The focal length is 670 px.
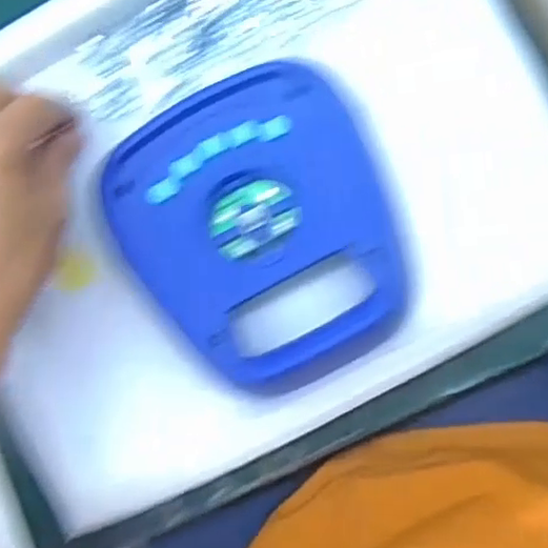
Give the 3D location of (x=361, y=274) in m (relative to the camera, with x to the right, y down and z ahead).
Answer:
(0.050, 0.000, 0.386)

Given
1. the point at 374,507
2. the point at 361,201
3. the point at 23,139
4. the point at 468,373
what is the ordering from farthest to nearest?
1. the point at 374,507
2. the point at 468,373
3. the point at 361,201
4. the point at 23,139

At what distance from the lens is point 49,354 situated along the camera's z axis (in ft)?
1.305

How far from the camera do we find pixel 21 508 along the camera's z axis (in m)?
0.441

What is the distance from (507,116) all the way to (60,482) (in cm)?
33.8

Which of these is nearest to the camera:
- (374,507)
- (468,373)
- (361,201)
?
(361,201)

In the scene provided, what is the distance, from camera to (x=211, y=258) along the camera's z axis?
386mm

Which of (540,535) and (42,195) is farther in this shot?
(540,535)

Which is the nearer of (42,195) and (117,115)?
(42,195)

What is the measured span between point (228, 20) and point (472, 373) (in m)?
0.269

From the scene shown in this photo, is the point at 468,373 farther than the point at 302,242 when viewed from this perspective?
Yes

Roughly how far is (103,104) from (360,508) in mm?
349

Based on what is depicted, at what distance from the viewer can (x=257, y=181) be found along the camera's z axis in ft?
1.249

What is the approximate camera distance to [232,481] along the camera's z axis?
1.406 ft

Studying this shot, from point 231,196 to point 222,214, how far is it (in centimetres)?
1.2

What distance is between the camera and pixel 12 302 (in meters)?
0.337

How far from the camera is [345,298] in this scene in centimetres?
39.0

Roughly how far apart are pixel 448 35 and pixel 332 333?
7.58 inches

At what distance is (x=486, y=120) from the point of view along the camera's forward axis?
0.395 meters

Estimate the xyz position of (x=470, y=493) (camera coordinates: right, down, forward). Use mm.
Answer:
(143, 159, 507)

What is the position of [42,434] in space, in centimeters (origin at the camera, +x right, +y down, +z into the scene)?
(-13.6, 9.4, 40.1)

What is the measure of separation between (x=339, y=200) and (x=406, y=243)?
5.5 centimetres

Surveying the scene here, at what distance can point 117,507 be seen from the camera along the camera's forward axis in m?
0.405
